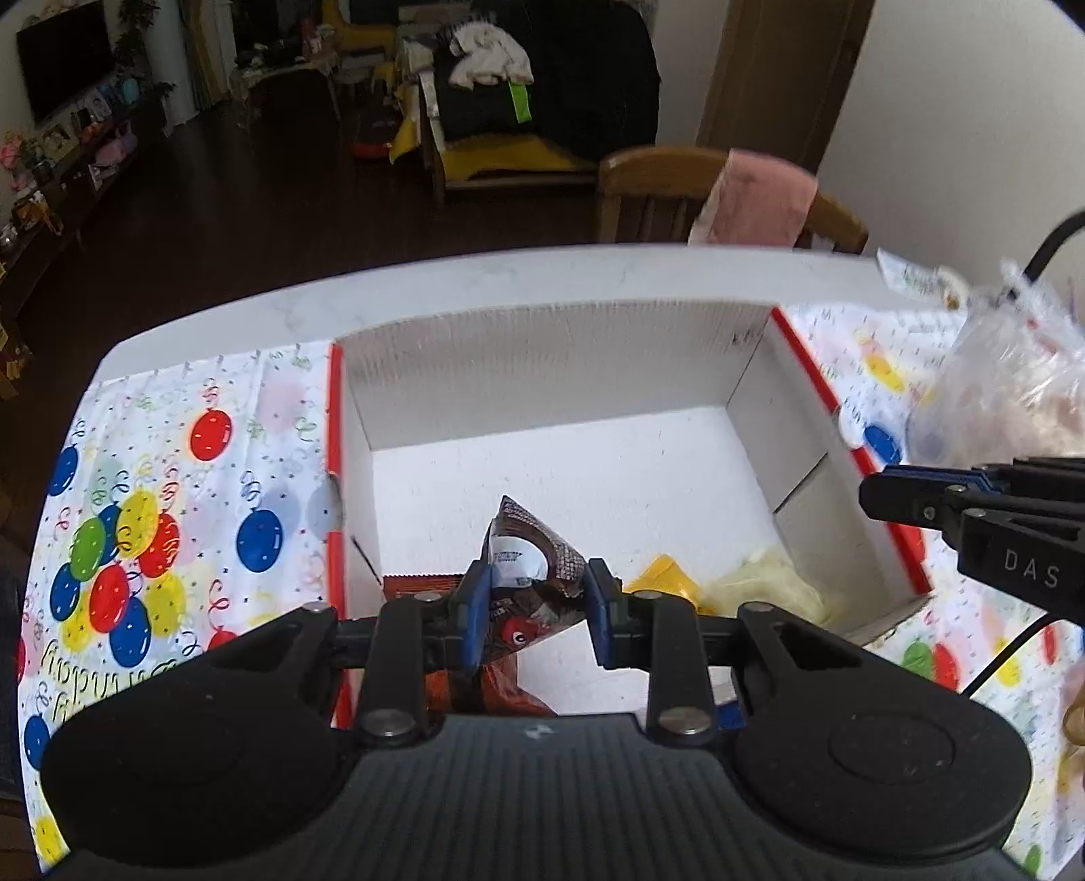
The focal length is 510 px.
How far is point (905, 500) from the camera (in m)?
0.15
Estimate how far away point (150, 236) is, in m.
1.76
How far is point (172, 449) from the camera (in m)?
0.33
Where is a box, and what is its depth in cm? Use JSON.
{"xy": [676, 426], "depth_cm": 37.7}
